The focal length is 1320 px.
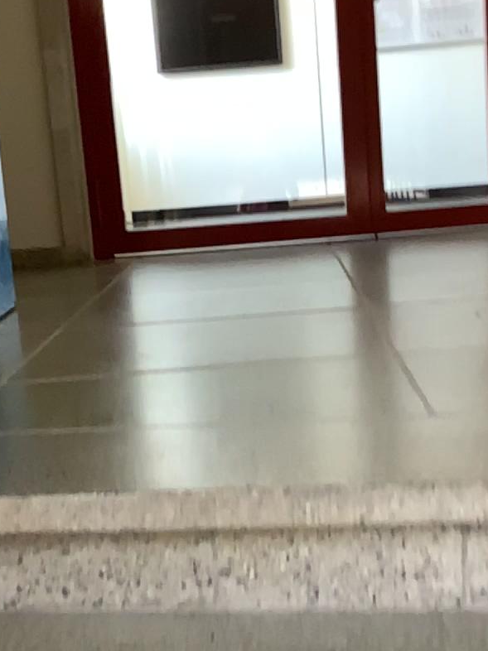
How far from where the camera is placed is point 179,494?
1.55 meters

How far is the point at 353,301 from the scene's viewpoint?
3002 mm

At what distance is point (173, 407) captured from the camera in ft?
6.66

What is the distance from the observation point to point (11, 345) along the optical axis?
2.86m

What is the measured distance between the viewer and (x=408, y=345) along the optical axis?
7.79 feet

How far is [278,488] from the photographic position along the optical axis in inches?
60.4

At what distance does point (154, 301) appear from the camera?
331 cm
